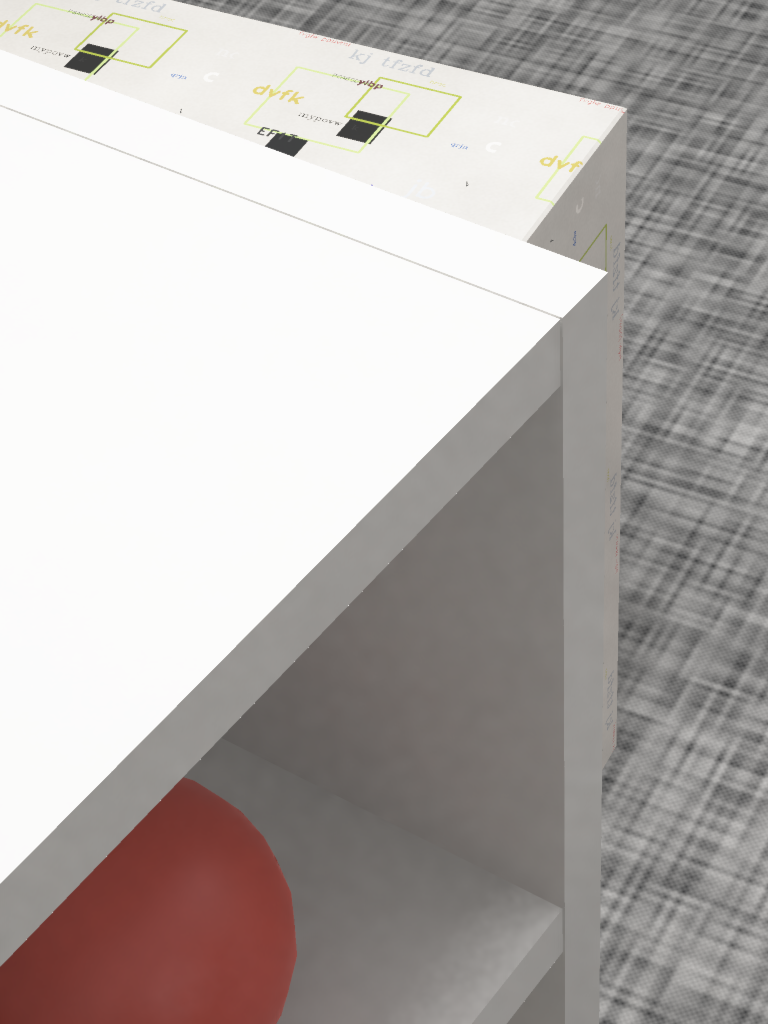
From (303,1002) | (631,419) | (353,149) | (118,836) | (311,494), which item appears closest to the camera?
(118,836)

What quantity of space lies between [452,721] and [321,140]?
0.171 m

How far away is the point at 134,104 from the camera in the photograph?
1.516ft

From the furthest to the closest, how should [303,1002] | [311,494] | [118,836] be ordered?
[303,1002] → [311,494] → [118,836]

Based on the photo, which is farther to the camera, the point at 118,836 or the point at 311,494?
the point at 311,494

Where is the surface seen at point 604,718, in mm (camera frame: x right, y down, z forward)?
(64, 60, 744)

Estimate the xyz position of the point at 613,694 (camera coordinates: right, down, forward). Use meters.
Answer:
(0.067, 0.053, 0.745)

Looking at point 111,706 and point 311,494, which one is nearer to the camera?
point 111,706

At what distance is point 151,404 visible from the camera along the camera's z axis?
1.315ft

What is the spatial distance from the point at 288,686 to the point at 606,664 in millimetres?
222

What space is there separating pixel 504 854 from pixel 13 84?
0.589 feet

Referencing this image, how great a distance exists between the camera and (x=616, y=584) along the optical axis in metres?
0.716

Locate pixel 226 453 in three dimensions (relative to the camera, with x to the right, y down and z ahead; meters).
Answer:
(-0.024, -0.009, 0.391)

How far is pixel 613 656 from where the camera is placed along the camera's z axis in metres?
0.734

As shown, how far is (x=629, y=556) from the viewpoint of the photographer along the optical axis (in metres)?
0.824

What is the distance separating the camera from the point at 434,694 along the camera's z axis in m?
0.495

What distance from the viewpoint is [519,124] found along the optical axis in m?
0.606

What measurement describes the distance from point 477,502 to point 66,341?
8.2 centimetres

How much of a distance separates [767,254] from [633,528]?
6.13 inches

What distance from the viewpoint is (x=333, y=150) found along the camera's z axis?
1.976 ft

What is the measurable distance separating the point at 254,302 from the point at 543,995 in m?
0.189

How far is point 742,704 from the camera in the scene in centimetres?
77.5

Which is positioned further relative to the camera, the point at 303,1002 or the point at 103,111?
the point at 303,1002
